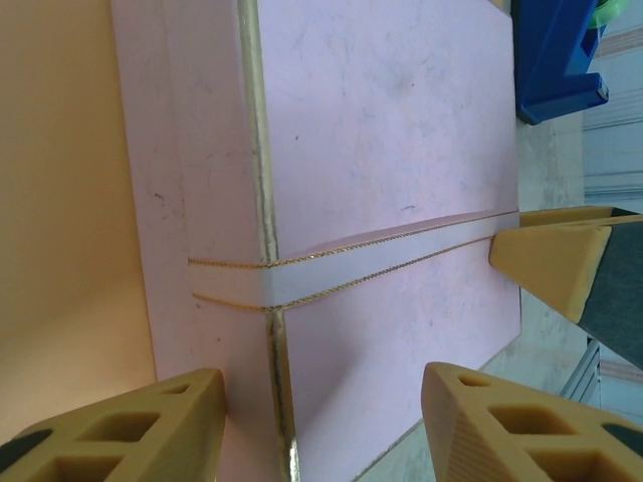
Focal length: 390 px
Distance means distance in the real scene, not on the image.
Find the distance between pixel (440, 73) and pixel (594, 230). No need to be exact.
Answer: 3 in.
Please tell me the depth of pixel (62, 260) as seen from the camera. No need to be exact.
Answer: 4 in.
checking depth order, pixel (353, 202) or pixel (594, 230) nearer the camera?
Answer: Pixel (353, 202).
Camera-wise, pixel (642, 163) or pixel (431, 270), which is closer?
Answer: Pixel (431, 270).
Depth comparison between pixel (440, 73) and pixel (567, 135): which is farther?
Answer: Pixel (567, 135).
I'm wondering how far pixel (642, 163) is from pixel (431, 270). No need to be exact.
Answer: 25 in.
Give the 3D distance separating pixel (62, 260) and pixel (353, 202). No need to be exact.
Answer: 3 in.
